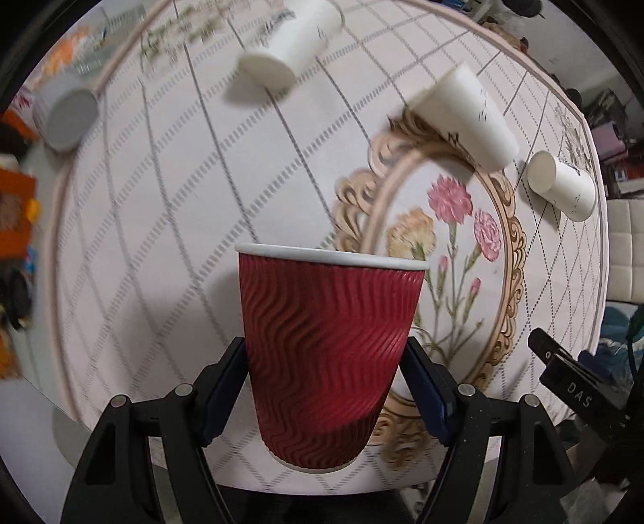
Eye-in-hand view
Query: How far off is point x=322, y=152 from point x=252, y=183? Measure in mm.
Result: 61
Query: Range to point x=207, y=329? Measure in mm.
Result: 178
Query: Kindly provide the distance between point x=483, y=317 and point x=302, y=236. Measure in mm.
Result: 188
